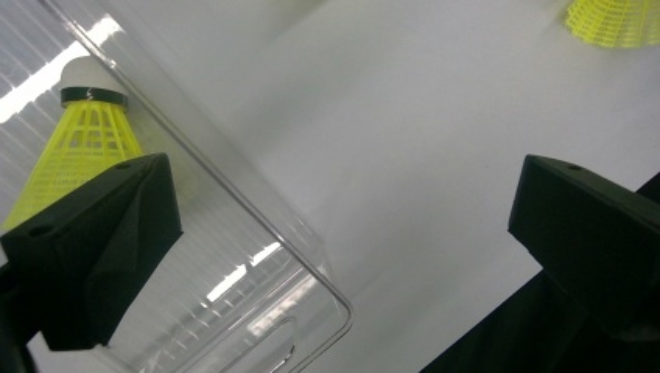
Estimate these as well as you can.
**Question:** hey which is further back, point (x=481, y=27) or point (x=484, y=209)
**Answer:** Point (x=484, y=209).

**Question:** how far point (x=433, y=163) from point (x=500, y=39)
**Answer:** Roughly 8.7 centimeters.

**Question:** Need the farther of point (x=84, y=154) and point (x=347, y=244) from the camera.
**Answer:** Point (x=347, y=244).

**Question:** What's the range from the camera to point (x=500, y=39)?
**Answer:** Roughly 20.9 centimeters.

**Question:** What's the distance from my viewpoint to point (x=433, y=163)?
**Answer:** Roughly 22.0 centimeters.

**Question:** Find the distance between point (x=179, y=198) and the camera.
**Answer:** Roughly 19.7 centimeters.

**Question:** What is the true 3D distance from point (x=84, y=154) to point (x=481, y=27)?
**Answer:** Roughly 22.3 centimeters.

